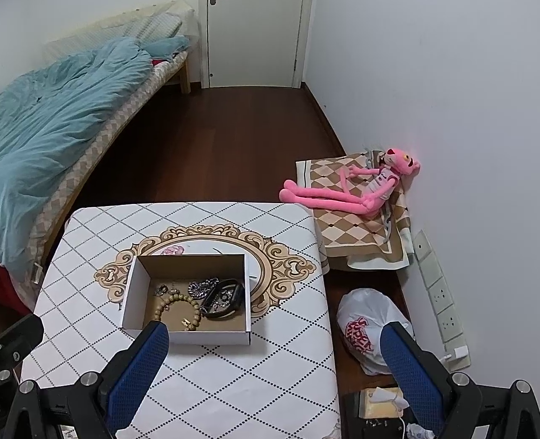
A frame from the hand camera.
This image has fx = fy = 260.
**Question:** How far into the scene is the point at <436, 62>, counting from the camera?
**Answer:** about 0.556 m

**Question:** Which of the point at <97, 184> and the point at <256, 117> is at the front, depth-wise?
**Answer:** the point at <97, 184>

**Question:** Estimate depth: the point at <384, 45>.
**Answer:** about 0.826 m

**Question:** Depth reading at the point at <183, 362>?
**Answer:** about 0.324 m

